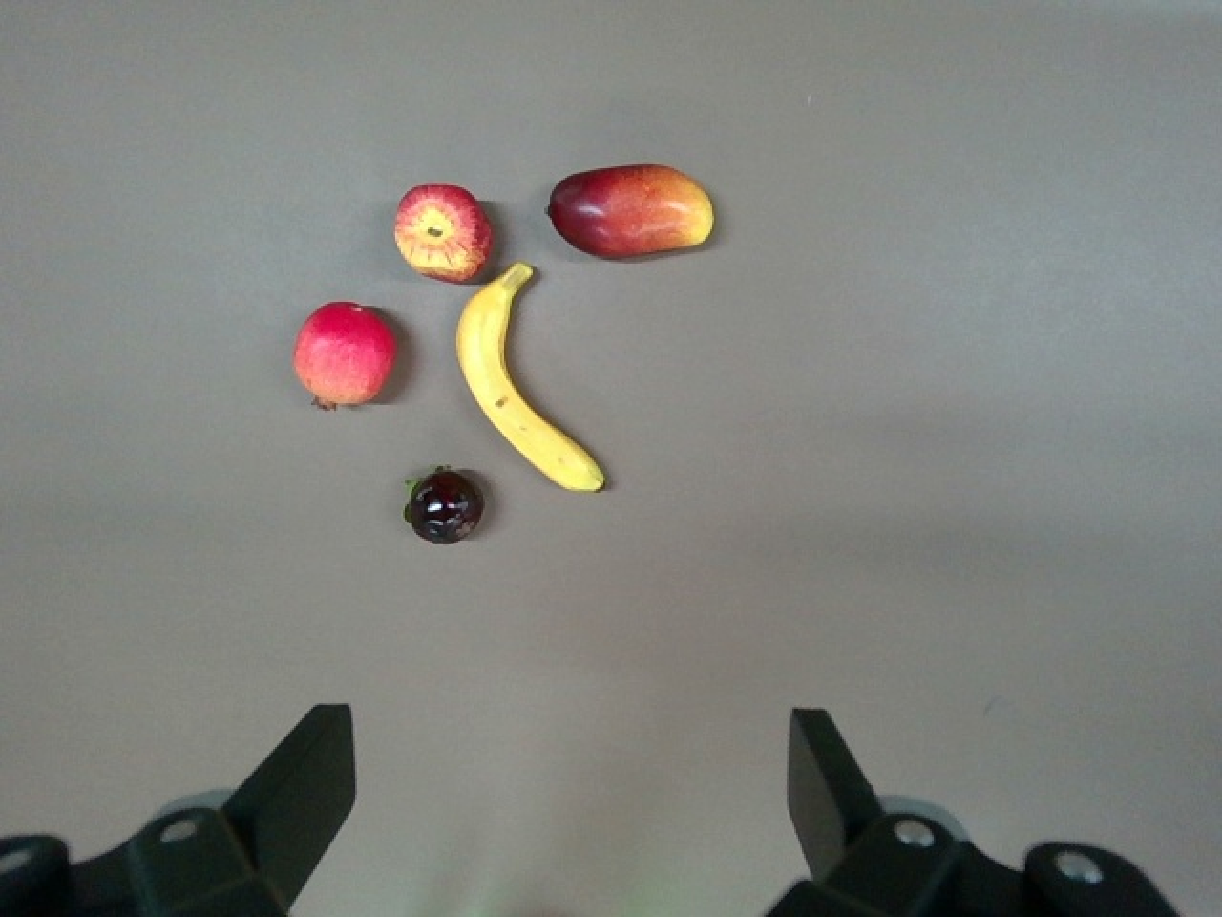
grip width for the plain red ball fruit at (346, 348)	7.6 cm.
